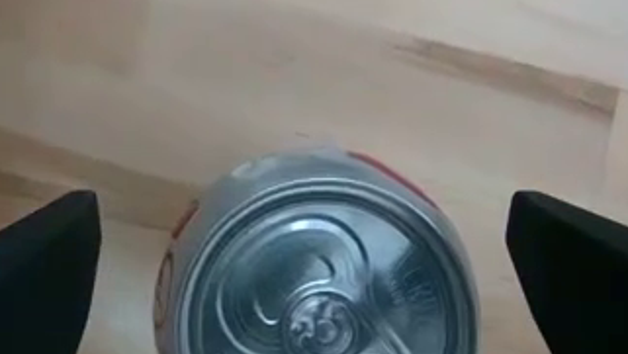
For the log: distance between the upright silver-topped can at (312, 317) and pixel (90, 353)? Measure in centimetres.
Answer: 14.5 centimetres
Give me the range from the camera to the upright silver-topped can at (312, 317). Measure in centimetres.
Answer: 11.5 centimetres
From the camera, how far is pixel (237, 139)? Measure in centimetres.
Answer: 23.5 centimetres
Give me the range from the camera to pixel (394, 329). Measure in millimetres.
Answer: 116 millimetres
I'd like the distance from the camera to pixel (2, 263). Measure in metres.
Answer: 0.076 metres
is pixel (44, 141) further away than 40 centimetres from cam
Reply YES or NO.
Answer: NO
